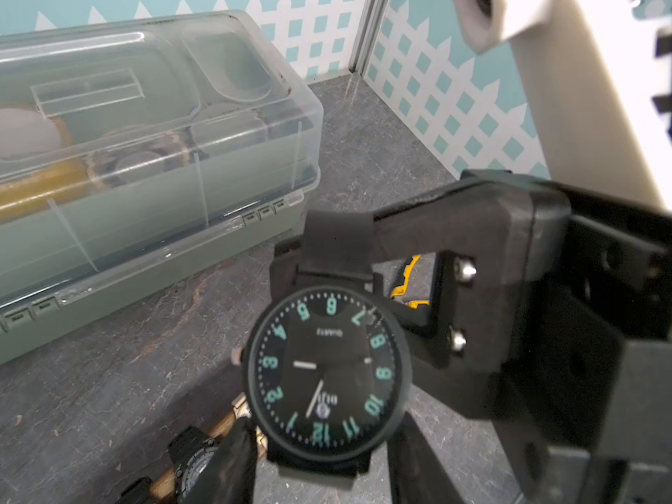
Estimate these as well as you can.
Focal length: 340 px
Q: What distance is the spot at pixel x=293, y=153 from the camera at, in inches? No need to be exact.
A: 15 in
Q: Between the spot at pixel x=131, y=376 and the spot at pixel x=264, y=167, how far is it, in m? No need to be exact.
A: 0.27 m
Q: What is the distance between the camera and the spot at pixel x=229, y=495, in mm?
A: 75 mm
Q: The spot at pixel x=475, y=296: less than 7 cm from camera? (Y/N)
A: N
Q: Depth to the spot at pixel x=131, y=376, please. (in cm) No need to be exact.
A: 38 cm
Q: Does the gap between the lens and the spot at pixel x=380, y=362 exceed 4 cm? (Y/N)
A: Y
